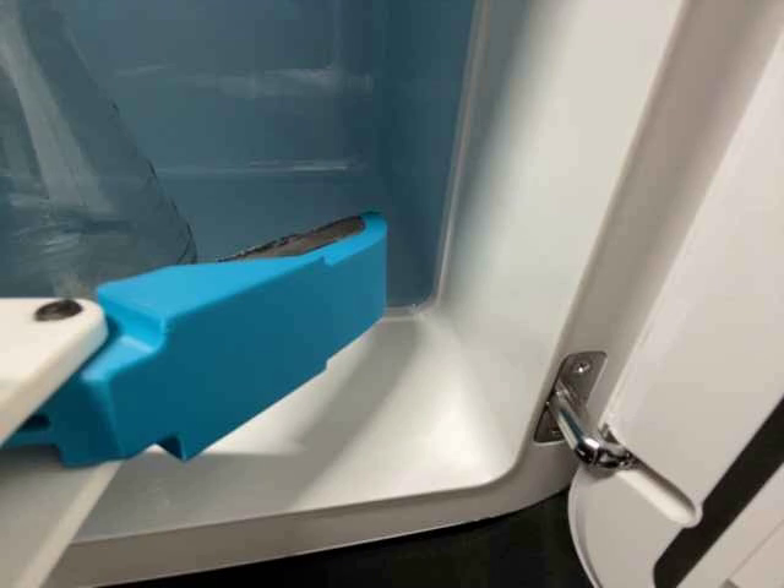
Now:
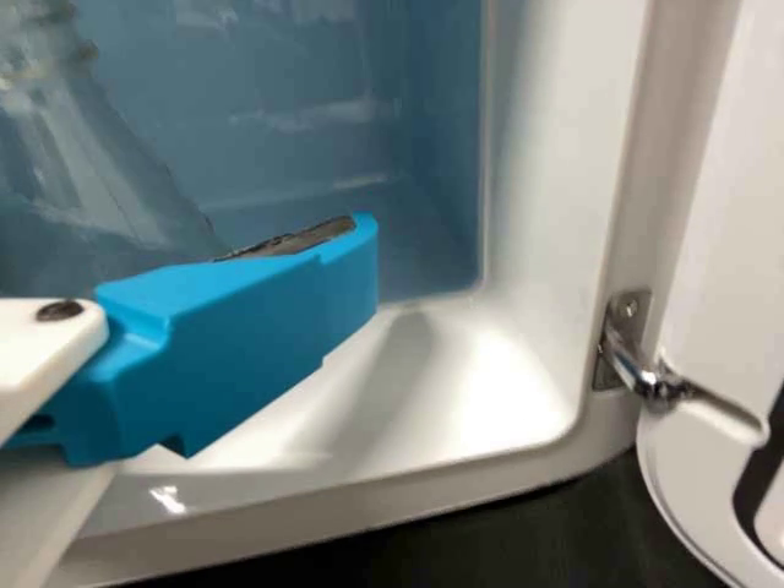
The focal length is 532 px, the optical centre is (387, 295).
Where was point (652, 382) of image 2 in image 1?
[594, 449]
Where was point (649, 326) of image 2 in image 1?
[599, 387]
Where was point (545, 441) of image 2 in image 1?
[484, 482]
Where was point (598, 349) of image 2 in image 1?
[545, 403]
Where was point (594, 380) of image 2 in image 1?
[537, 431]
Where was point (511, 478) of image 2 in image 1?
[440, 514]
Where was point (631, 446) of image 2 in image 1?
[559, 495]
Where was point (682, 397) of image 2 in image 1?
[621, 466]
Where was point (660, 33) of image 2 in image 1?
[666, 108]
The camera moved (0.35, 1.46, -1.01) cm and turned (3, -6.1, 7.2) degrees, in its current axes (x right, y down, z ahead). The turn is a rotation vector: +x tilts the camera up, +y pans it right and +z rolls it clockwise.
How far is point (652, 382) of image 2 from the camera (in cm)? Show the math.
Match in image 1: (594, 449)
Lens distortion: small
Corrected for the turn = (594, 449) rotated by (-3, 6.1, -7.2) degrees = (687, 456)
Disparity in y = 456 - 382 = 74 px
Pixels from centre = 456 - 295 = 161 px
Depth = (focal length * move down - pixels from centre * move ahead) / disparity = (532 * 1.46 - 161 * (-1.01)) / 74 = (776.72 - (-162.61)) / 74 = 939.33 / 74 = 12.7 cm
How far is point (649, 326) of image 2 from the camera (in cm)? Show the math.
Match in image 1: (599, 387)
Lens distortion: small
Corrected for the turn = (599, 387) rotated by (-3, 6.1, -7.2) degrees = (683, 389)
Disparity in y = 389 - 326 = 63 px
Pixels from centre = 389 - 295 = 94 px
Depth = (focal length * move down - pixels from centre * move ahead) / disparity = (532 * 1.46 - 94 * (-1.01)) / 63 = (776.72 - (-94.94)) / 63 = 871.66 / 63 = 13.8 cm
